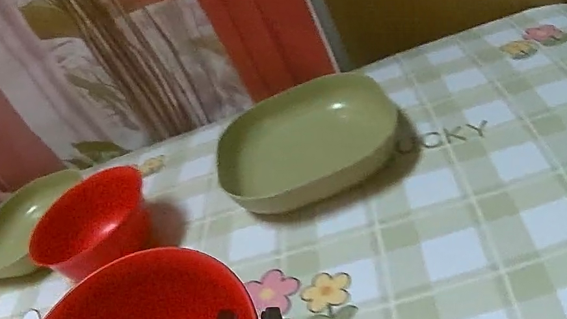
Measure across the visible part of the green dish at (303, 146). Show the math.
Actual span ≈ 15.1 cm
Opposite edges: (219, 181), (395, 106)
Span in the image = sqrt((395 - 219)^2 + (181 - 106)^2) = 191 px
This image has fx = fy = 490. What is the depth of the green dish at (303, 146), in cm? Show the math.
Distance = focal length * actual span / span in the image = 490 * 15.1 / 191 = 38.7 cm
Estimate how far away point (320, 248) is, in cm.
32.5
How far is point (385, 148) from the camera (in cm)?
32.9
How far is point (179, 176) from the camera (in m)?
0.480
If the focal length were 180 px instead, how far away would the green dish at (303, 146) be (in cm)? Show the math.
Distance = focal length * actual span / span in the image = 180 * 15.1 / 191 = 14.2 cm
